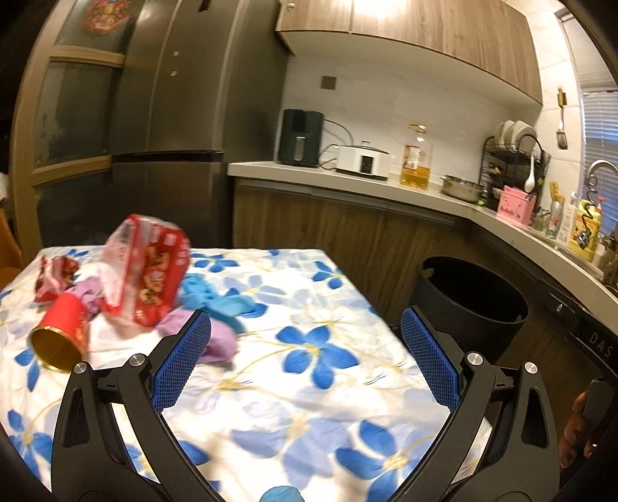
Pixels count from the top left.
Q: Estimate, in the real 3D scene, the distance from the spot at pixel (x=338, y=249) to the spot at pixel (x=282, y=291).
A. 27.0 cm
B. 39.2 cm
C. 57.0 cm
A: C
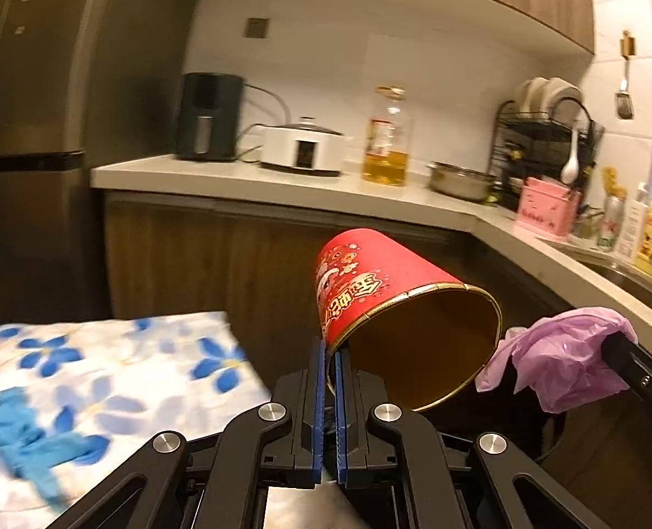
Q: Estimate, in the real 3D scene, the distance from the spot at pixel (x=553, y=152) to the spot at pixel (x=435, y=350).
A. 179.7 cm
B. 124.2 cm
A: B
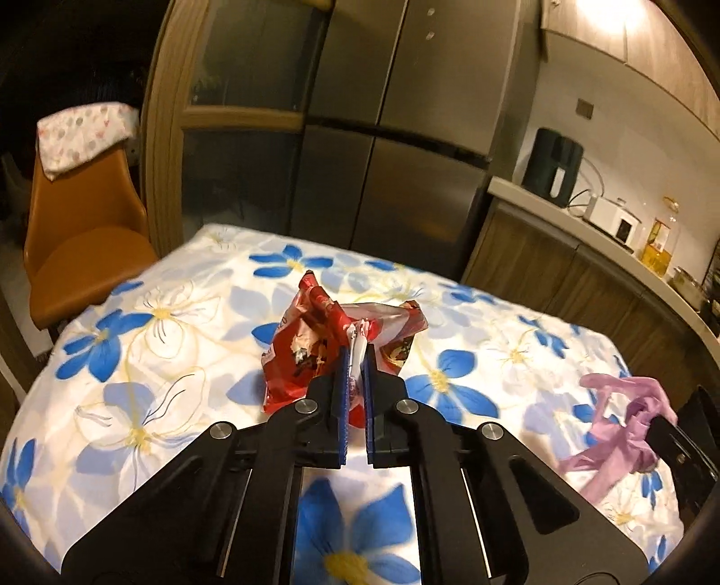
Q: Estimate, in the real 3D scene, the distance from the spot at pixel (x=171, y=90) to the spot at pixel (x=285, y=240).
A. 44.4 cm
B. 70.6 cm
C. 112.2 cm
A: B
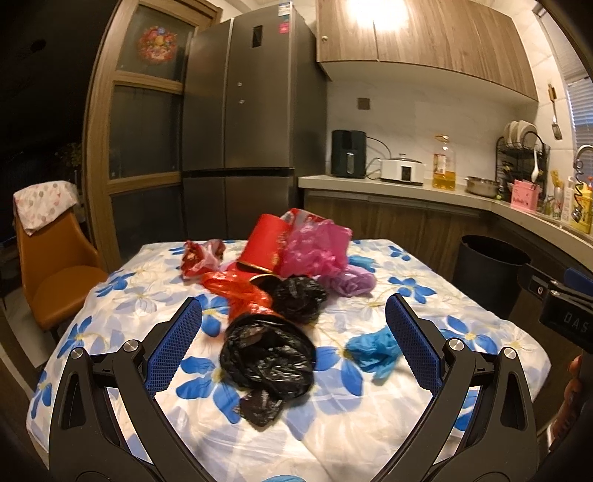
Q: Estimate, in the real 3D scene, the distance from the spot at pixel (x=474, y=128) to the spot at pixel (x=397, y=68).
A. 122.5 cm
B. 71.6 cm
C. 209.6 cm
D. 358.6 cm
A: B
